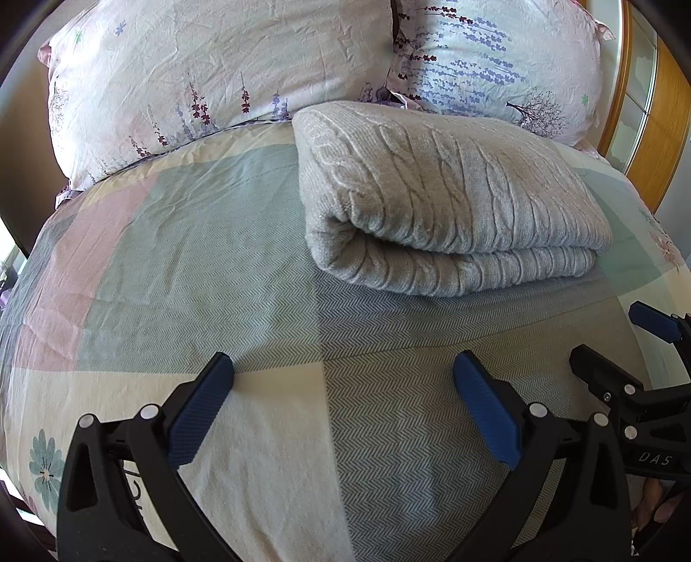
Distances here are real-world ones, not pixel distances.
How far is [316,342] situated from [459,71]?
38.0 cm

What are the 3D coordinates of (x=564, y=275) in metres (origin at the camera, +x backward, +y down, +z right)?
(-0.133, -0.006, 0.149)

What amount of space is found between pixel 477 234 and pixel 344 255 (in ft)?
0.207

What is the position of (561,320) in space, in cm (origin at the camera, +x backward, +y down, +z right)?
(-11.5, 2.1, 12.7)

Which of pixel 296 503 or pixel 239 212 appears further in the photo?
pixel 239 212

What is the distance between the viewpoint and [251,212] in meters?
0.172

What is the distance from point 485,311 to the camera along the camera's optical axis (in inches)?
4.79

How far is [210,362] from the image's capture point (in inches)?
3.69

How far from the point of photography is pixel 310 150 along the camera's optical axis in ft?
0.382

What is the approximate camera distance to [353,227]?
0.309 feet

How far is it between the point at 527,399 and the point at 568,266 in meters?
0.099

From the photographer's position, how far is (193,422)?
2.74 inches

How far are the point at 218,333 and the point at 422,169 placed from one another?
12.1cm

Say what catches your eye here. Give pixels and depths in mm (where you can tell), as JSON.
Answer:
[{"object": "bedspread", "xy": [181, 259], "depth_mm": 147}, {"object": "grey cable-knit sweater", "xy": [440, 199]}]

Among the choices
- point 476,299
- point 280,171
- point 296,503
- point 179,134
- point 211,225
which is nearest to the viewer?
point 296,503

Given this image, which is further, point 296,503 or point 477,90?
point 477,90

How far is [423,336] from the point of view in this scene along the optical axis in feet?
0.376

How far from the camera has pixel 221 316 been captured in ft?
0.402
